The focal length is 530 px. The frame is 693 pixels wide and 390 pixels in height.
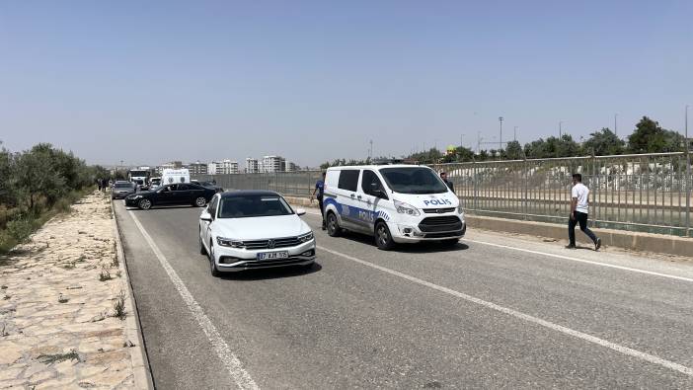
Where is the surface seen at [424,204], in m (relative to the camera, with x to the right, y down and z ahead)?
(1.65, 0.21, 11.12)

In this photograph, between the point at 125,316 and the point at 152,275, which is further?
the point at 152,275

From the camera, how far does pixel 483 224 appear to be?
15672 millimetres

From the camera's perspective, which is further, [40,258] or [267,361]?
[40,258]

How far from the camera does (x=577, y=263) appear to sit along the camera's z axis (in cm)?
955

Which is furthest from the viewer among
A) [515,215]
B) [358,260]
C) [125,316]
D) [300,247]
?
[515,215]

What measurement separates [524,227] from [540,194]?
980 millimetres

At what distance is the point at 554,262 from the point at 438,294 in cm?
355

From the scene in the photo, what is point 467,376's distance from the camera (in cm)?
435

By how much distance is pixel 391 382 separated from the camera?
4.29m

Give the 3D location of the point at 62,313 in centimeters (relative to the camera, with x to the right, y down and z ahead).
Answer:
(-361, 151, 671)

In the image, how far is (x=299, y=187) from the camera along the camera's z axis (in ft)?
101

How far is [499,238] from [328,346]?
30.3 ft

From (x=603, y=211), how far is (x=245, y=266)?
823cm

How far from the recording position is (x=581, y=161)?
1242cm

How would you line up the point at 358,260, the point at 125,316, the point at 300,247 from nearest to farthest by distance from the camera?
the point at 125,316 < the point at 300,247 < the point at 358,260

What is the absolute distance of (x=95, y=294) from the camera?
775 cm

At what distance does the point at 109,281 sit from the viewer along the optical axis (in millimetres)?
8664

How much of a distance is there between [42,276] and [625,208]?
11577 millimetres

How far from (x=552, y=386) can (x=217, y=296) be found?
498 centimetres

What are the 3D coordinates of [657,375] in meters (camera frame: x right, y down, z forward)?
(2.49, 1.45, 4.23)

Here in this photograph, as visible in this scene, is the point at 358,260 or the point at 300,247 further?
the point at 358,260

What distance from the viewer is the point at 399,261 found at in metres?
10.2
